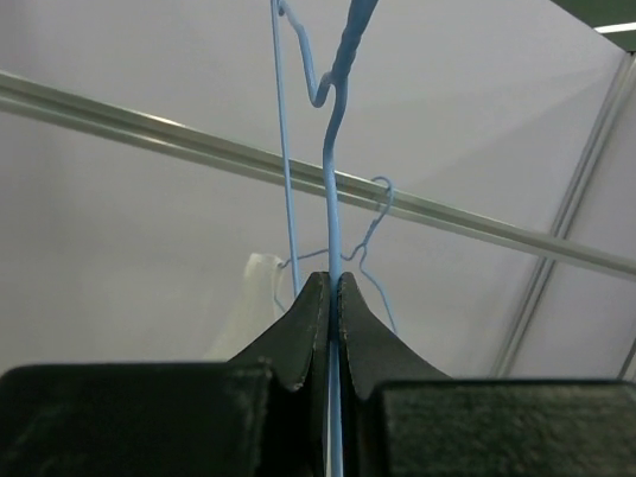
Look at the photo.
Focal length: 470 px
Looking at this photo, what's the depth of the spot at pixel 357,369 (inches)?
Somewhere near 3.0 inches.
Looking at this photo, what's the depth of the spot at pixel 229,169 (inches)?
Somewhere near 17.5 inches.
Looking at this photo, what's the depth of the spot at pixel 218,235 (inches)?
Somewhere near 30.7 inches.
